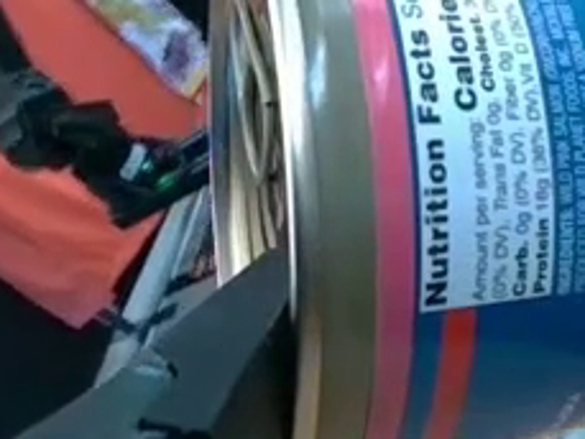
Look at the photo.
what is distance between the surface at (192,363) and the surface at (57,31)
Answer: About 106.7 inches, straight-line.
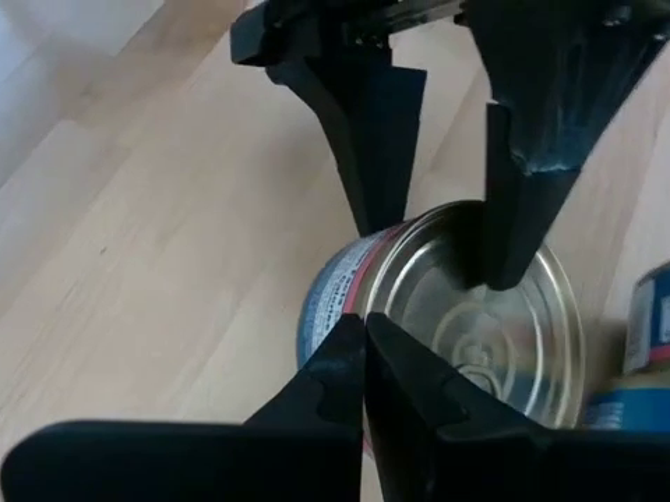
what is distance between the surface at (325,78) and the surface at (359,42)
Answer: About 0.8 inches, straight-line.
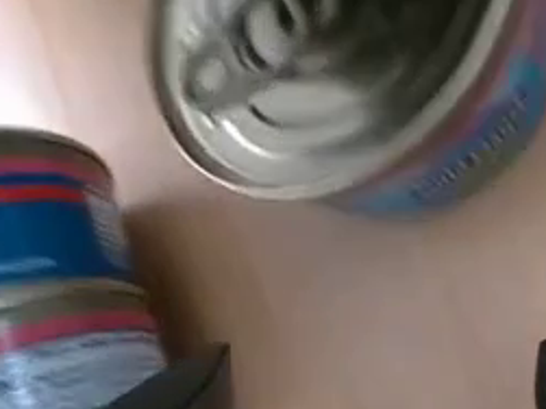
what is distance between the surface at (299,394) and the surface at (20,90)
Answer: About 6.6 inches, straight-line.
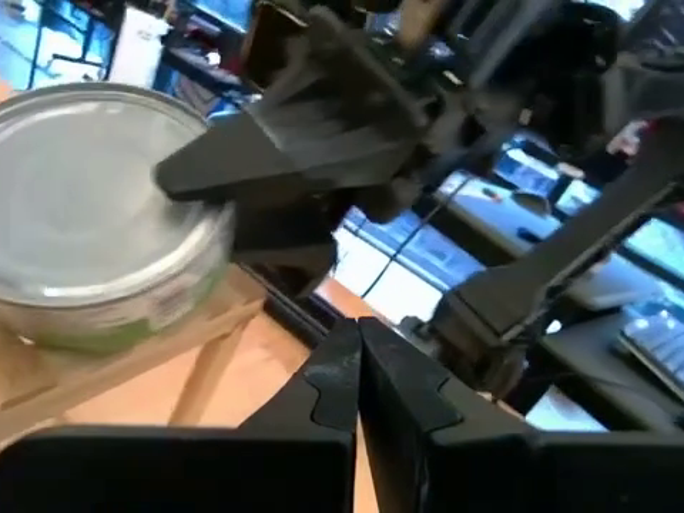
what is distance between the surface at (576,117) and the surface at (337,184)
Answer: About 6.7 inches, straight-line.
